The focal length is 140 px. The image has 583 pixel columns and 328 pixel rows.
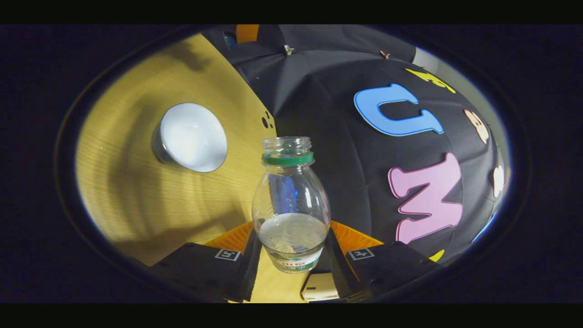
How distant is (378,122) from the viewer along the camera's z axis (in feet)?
1.255

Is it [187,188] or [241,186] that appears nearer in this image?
[187,188]

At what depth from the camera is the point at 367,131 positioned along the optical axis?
1.331 ft

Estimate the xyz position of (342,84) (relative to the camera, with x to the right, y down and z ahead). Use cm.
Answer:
(20.7, -42.0, 41.0)

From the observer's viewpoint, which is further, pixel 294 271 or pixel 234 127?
pixel 234 127

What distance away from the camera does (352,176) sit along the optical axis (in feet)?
1.374

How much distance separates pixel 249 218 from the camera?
0.217 metres

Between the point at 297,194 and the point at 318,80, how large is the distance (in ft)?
1.943

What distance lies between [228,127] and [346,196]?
396 millimetres

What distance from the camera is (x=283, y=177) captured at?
0.094 m

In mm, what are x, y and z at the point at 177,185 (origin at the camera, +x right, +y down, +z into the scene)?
(-116, 12, 101)

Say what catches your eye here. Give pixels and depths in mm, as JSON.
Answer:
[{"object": "tilted bottle", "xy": [291, 205], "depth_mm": 93}]

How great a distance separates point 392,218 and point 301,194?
42.1 centimetres

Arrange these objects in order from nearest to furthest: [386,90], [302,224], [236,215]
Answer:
[302,224]
[236,215]
[386,90]

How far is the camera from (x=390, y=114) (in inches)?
14.10

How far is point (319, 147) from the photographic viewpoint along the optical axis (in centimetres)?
48.8

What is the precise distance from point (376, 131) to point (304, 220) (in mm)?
462

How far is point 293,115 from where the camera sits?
55.4 cm
